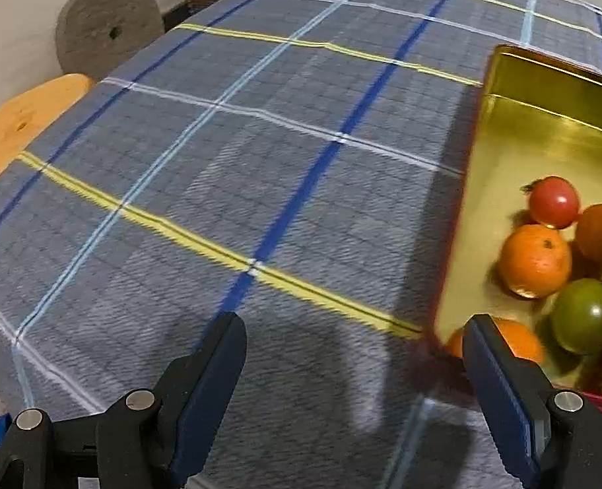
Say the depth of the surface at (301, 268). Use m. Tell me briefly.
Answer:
Measured from the camera, the surface at (301, 268) is 0.210 m away.
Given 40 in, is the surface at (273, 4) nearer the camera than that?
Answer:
Yes
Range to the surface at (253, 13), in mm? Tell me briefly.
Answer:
Along the camera's viewing axis, the surface at (253, 13) is 390 mm out.
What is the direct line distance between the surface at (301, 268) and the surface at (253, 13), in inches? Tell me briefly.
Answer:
The real-world distance between the surface at (301, 268) and the surface at (253, 13) is approximately 12.7 in.
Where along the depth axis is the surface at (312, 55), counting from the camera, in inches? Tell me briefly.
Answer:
The depth of the surface at (312, 55) is 12.9 in.
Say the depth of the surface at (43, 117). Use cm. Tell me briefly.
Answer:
Seen from the camera, the surface at (43, 117) lies at a depth of 60.9 cm.
